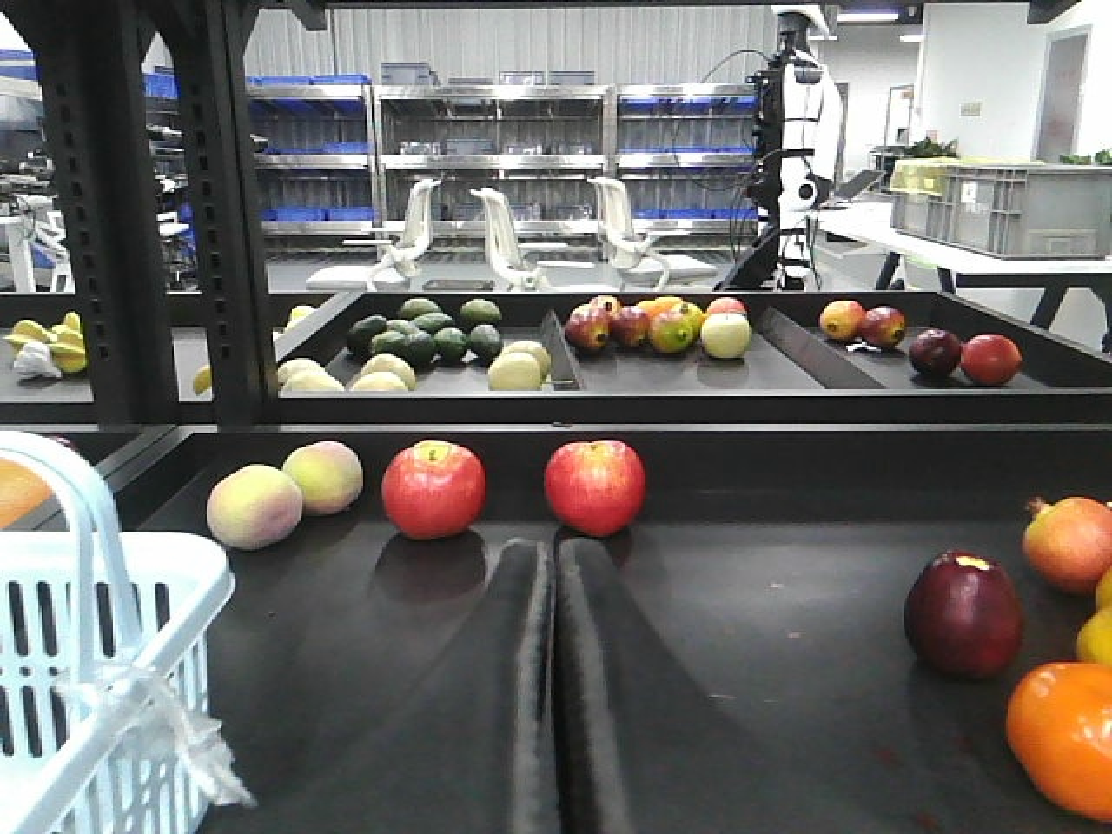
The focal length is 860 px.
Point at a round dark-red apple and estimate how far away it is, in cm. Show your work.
Location: (593, 476)
Endpoints: (544, 488), (645, 488)
Size in the image = 645 - 544 = 101 px
True size ≈ 9.6 cm
Distance from the camera = focal length * true size / size in the image = 860 * 9.6 / 101 = 81.7 cm
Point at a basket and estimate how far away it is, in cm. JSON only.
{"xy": [91, 763], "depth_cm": 32.4}
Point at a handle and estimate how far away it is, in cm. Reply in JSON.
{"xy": [82, 494], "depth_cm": 34.8}
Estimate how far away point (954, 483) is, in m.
0.929
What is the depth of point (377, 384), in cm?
108.6
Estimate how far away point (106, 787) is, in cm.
35.7
